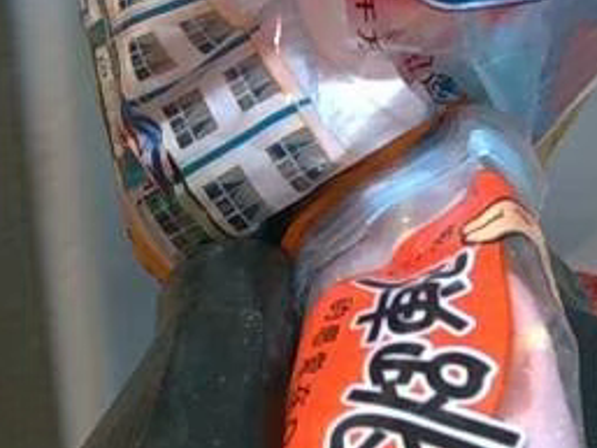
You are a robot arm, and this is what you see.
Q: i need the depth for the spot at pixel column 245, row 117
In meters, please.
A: 0.083m from the camera.
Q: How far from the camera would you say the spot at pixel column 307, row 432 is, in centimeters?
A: The camera is 6.4cm from the spot at pixel column 307, row 432.
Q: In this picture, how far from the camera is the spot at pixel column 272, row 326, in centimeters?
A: Maybe 7.4cm.
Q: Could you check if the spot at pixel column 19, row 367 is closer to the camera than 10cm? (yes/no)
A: no
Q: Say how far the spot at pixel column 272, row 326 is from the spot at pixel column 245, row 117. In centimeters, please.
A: Straight line: 2.0cm.
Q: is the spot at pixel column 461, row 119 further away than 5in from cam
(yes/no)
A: no
